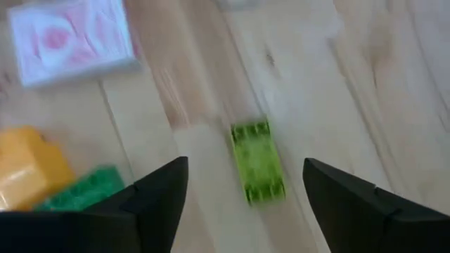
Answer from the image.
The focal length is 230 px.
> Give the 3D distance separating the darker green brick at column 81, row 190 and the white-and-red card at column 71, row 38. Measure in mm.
123 mm or so.
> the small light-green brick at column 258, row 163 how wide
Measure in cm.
It's about 3.4 cm across.
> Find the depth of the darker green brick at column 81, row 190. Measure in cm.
Around 17.3 cm.
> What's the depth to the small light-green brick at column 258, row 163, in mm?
181 mm.
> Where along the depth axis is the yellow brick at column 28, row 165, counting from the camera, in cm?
The camera is 16.5 cm from the yellow brick at column 28, row 165.
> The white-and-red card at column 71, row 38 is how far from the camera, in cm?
The camera is 18.7 cm from the white-and-red card at column 71, row 38.
